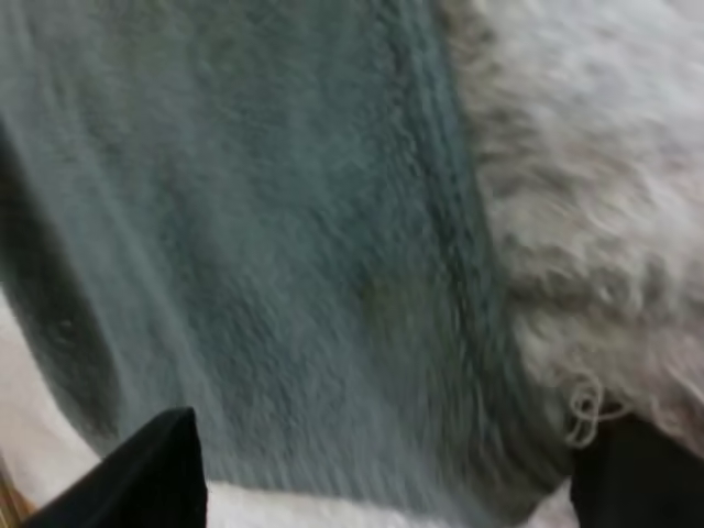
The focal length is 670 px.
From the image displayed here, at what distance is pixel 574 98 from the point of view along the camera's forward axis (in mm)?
97

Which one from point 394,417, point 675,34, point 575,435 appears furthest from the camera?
point 394,417

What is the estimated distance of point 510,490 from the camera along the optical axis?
0.409ft

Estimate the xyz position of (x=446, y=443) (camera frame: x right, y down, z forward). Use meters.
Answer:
(0.017, 0.034, 0.133)

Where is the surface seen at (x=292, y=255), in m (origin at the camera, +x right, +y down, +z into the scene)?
(-0.015, -0.004, 0.149)

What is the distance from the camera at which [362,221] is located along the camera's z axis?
0.428 ft

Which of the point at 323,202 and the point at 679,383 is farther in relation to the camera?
the point at 323,202

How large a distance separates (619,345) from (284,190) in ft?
0.243

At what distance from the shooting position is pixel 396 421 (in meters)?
0.143

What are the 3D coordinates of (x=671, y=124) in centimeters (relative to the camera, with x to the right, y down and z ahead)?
(4.1, -2.0, 8.9)

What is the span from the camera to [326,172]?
0.434 feet

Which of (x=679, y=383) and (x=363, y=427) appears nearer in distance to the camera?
(x=679, y=383)

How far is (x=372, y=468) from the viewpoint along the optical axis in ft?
0.503

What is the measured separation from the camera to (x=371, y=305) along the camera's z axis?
0.138m

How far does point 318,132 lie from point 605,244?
0.058 meters

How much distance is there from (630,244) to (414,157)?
0.038 m

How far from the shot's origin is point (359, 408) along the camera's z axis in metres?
0.152

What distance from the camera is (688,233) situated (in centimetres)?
9.2

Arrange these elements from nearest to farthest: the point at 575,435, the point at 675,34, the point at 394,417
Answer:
1. the point at 675,34
2. the point at 575,435
3. the point at 394,417

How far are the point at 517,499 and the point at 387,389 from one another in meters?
0.034

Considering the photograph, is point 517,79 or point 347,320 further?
point 347,320
